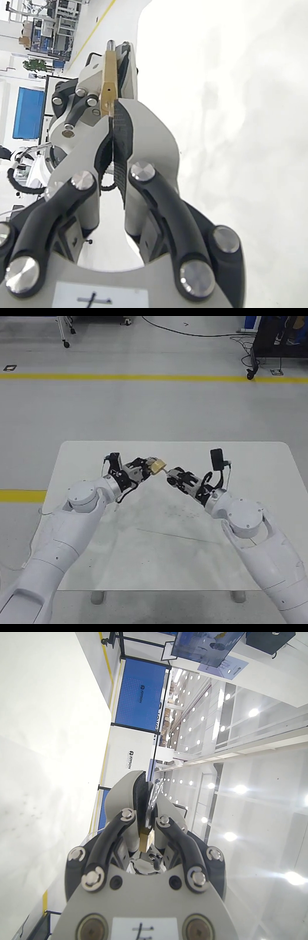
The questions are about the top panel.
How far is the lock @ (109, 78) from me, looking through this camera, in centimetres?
15.2
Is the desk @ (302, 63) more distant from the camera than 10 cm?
yes
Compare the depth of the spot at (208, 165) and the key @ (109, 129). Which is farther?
spot at (208, 165)
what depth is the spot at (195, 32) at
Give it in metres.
0.376
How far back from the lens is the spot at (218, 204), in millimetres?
350
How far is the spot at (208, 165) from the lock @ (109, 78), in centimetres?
24.5
